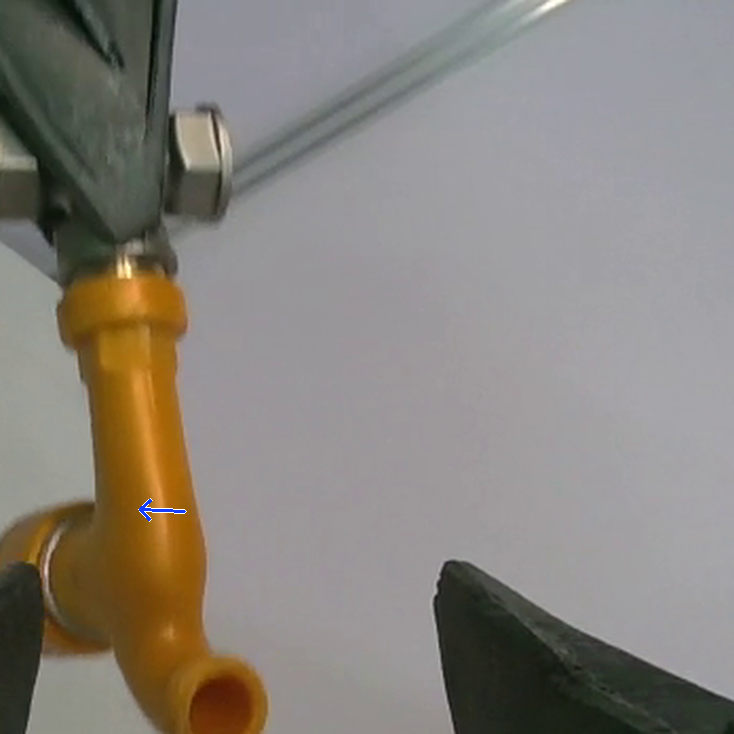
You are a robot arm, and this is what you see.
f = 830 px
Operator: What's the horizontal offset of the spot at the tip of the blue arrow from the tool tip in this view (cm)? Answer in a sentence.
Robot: The side offset from the fingertips to the spot at the tip of the blue arrow works out to 1.9 centimetres to the left.
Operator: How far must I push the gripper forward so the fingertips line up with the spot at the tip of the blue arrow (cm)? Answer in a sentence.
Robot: Along where the gripper points, the separation between its tips and the spot at the tip of the blue arrow is 1.6 centimetres.
